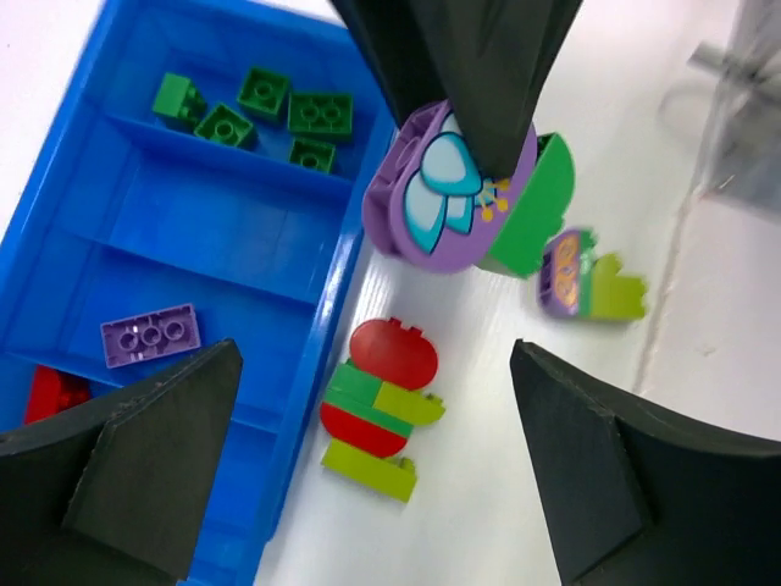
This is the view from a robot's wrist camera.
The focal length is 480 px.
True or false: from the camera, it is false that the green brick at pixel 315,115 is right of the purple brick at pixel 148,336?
False
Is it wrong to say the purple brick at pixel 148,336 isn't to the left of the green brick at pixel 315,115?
Yes
